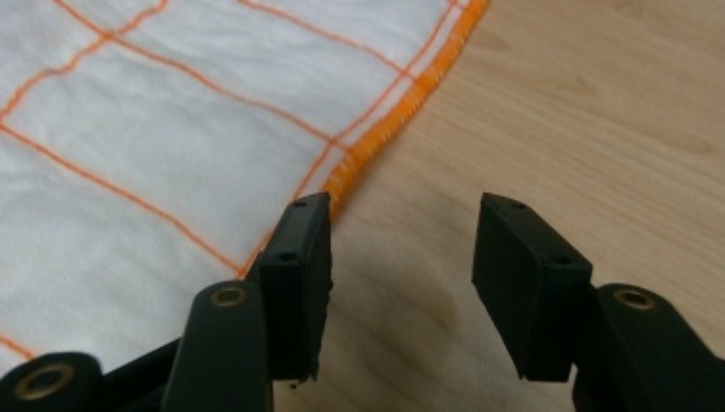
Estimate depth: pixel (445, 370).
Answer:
0.109 metres from the camera.
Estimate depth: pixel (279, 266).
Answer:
0.070 metres from the camera.
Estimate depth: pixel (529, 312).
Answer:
0.071 metres from the camera.
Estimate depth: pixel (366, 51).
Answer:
0.153 metres from the camera.
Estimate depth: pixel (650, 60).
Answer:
0.171 metres from the camera.
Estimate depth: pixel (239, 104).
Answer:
0.138 metres from the camera.
